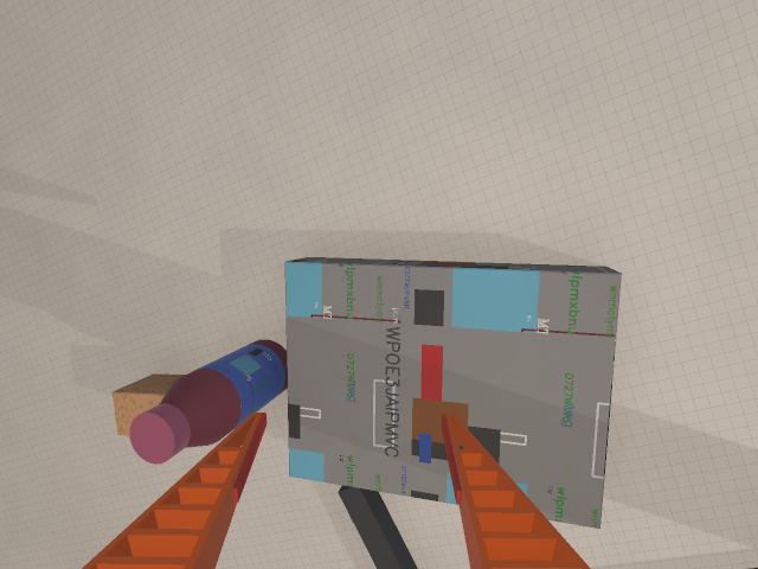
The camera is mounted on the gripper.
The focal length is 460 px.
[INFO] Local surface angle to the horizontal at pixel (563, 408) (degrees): 0
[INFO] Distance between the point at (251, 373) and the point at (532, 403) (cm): 18.6
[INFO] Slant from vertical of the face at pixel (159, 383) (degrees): 0
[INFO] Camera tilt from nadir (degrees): 17
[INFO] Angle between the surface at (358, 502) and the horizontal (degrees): 1
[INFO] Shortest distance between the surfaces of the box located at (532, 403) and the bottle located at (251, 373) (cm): 1.5
